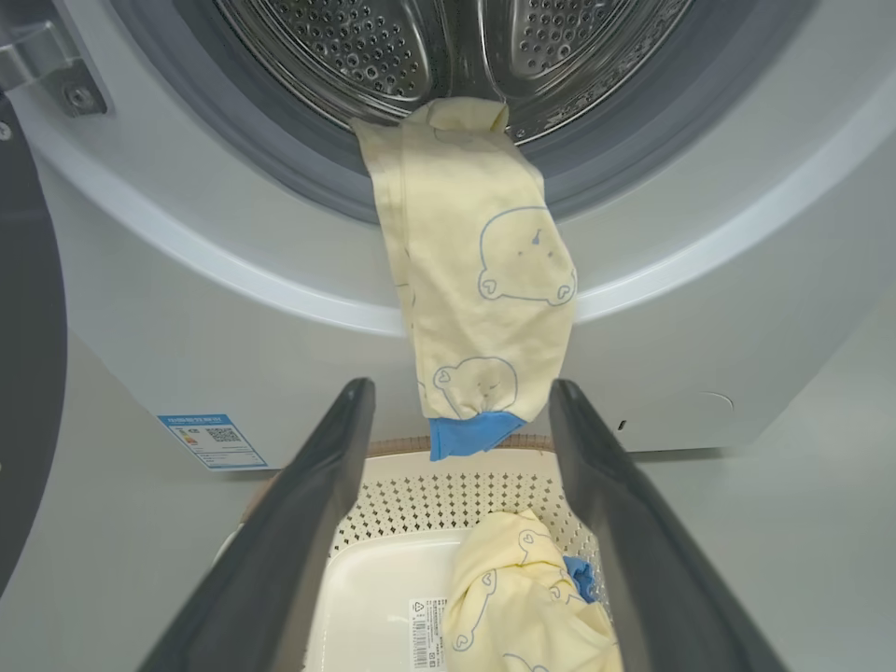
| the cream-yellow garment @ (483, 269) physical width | 10.2 cm |
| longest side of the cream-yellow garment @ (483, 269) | 21.5 cm |
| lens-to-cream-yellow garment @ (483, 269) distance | 26.1 cm |
